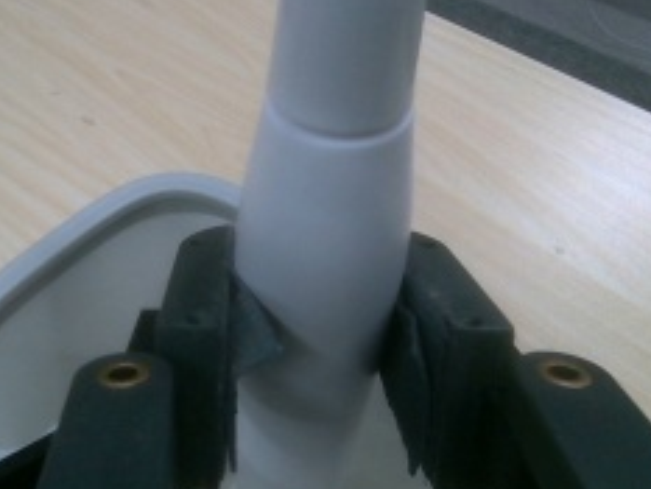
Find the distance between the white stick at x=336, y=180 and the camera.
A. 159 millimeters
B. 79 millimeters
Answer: B.
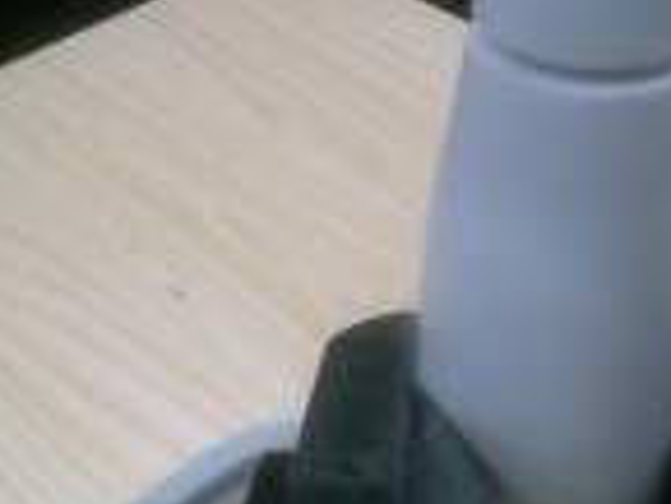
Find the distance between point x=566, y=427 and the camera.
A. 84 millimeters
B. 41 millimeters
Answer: A.
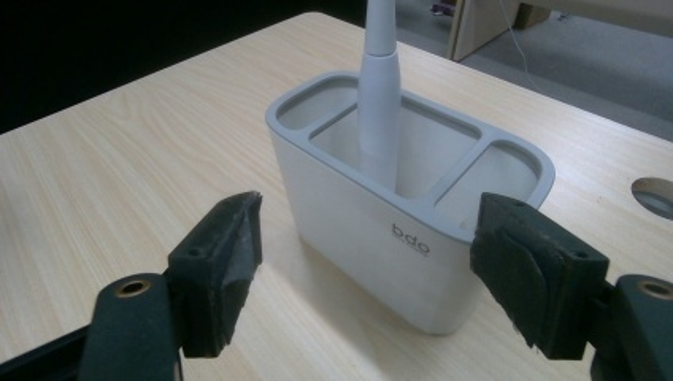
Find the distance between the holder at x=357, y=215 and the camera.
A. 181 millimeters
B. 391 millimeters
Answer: A.
